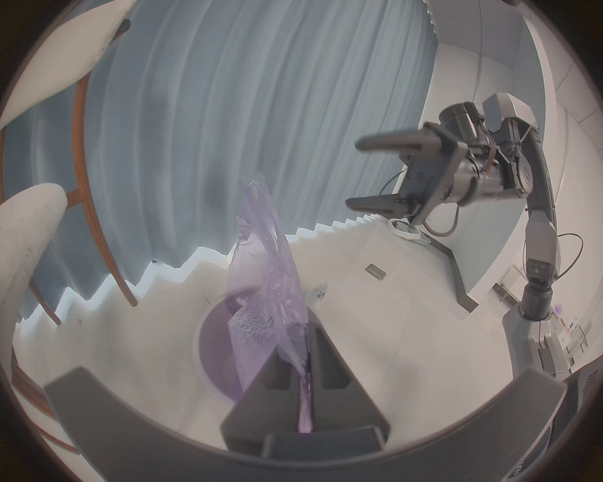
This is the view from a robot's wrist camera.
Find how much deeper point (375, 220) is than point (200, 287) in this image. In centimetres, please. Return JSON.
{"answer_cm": 143.3}
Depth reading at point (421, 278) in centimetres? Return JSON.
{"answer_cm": 102.8}
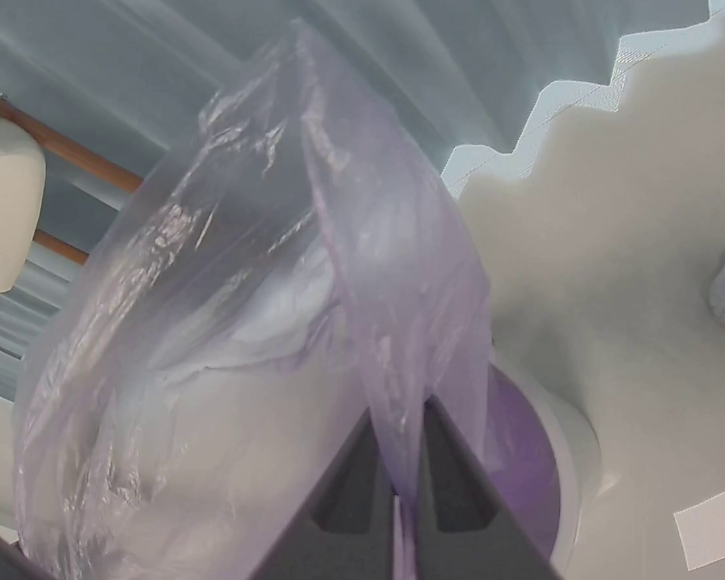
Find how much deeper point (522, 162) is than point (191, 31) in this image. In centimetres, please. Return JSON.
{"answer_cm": 21.5}
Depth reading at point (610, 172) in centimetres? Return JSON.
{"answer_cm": 40.5}
